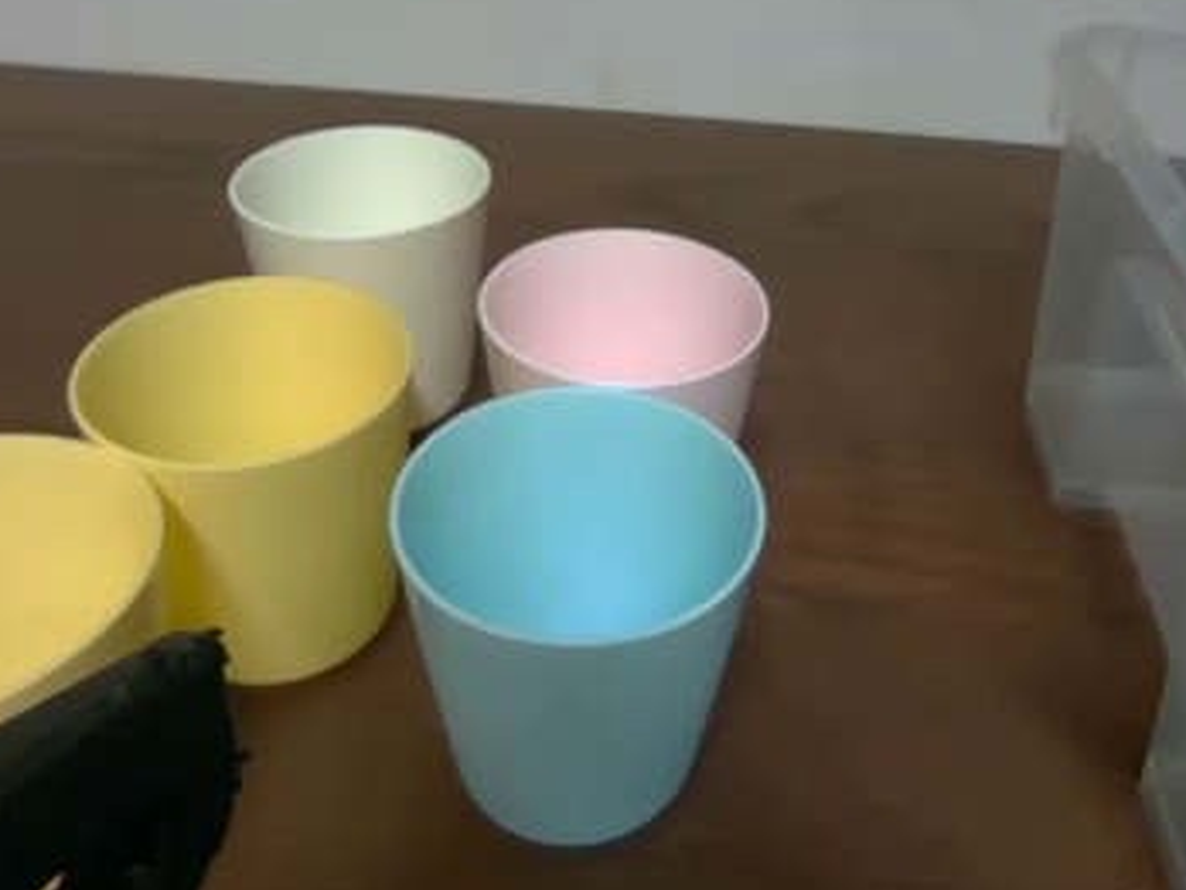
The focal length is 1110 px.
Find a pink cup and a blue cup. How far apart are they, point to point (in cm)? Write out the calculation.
Pink cup: at (615, 308), depth ≈ 36.8 cm
Blue cup: at (577, 499), depth ≈ 27.8 cm
Offset in the image plane ≈ 4.7 cm
Depth offset = 36.8 − 27.8 = 9.0 cm
Total distance = √(offset in the image plane² + depth offset²) = √(4.7² + 9.0²) = 10.2 cm
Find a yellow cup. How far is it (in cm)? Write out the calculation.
Location: (236, 387)
Edges: (198, 286), (368, 636)
Size in the image = √((368 − 198)² + (636 − 286)²) = 389 px
Physical size ≈ 10.6 cm
Depth = focal length × physical size / size in the image = 1110 × 10.6 / 389 = 30.2 cm
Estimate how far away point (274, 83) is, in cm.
60.0
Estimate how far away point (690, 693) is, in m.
0.234
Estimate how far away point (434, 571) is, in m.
0.246
